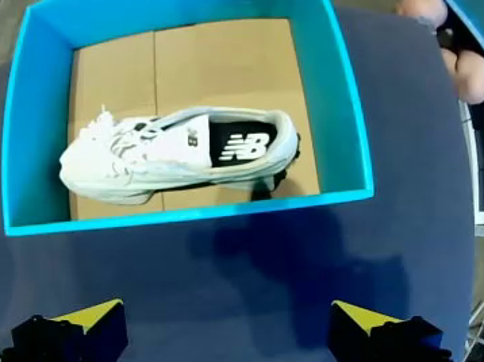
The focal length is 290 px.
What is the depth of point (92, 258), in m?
0.373
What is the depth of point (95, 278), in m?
0.373
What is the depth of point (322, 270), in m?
0.372
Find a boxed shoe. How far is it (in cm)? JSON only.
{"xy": [184, 154], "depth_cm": 26.8}
